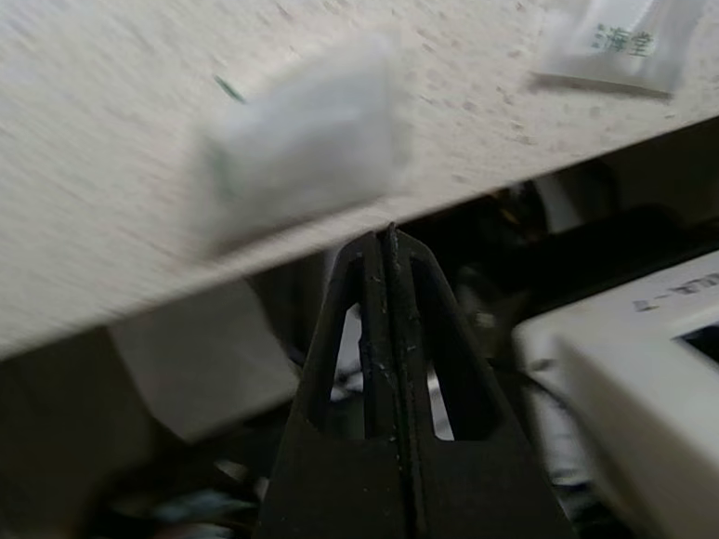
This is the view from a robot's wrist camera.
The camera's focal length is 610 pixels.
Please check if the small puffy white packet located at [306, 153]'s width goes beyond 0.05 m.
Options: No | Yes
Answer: Yes
